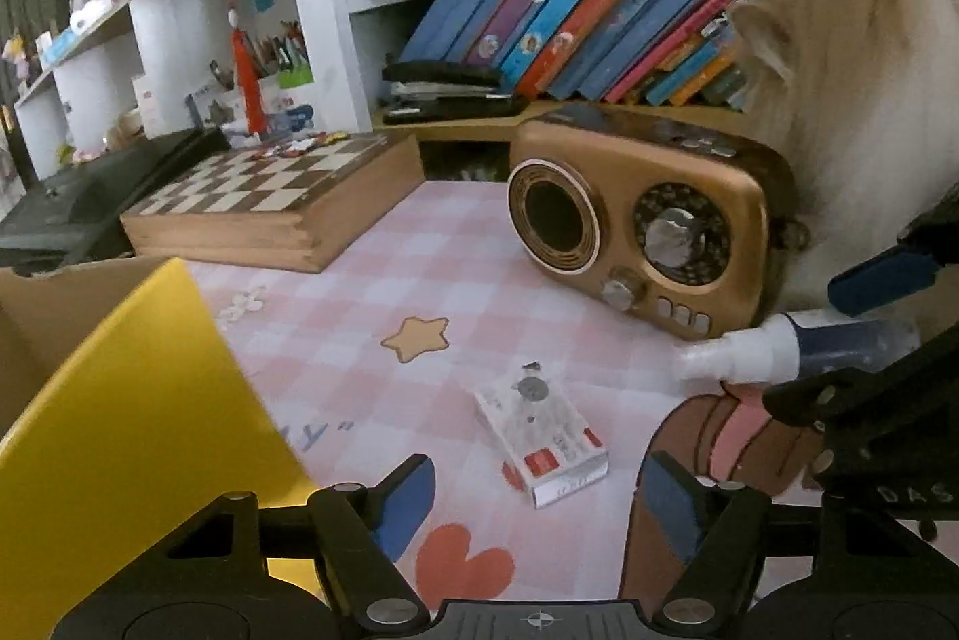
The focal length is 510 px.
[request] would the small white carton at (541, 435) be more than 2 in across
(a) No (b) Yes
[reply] a
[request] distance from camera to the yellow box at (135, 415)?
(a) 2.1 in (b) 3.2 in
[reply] b
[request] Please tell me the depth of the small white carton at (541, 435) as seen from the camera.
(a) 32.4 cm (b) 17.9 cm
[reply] b
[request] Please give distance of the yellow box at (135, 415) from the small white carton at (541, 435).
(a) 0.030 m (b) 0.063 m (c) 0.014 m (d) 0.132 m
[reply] d
